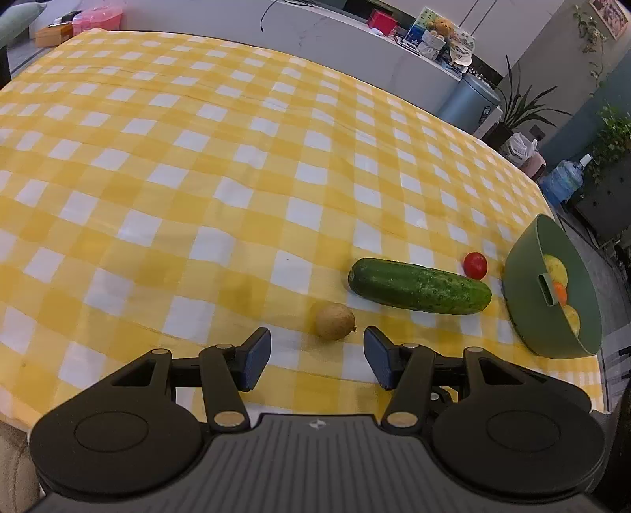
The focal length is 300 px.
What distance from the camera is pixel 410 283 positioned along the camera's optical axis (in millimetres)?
222

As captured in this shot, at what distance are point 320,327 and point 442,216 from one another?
22.7 cm

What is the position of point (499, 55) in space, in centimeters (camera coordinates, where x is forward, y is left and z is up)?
(131.5, -121.4, 139.2)

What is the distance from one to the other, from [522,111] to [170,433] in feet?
7.486

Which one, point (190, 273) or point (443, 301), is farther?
point (443, 301)

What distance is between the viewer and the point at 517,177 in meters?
0.556

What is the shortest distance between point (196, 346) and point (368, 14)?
196.7 centimetres

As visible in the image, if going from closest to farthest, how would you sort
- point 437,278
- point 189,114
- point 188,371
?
point 188,371
point 437,278
point 189,114

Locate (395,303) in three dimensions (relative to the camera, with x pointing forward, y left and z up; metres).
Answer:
(0.230, -0.062, -0.031)

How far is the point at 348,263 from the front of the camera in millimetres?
248

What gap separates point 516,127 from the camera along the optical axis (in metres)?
1.588

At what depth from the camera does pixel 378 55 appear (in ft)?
4.267

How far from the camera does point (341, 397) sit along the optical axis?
19.0cm

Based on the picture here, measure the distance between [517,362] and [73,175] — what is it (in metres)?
0.499

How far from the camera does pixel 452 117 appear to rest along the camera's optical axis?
1.397 m

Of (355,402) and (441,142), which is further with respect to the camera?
(441,142)

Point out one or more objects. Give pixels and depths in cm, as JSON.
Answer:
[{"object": "small brown fruit", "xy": [334, 321], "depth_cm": 19.9}]

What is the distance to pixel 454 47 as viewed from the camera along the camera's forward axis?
1300 mm
